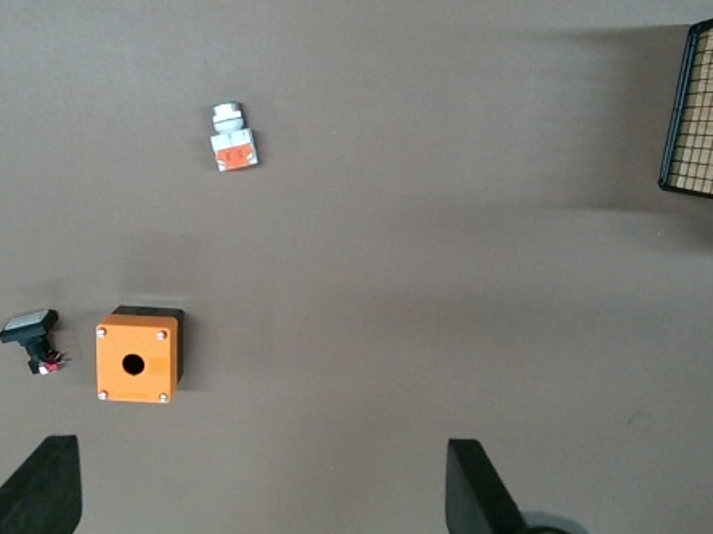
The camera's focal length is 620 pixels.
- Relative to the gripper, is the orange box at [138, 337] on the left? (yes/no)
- yes
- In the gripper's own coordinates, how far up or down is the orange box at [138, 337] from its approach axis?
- 68 mm down
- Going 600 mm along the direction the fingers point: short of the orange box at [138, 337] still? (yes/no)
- no
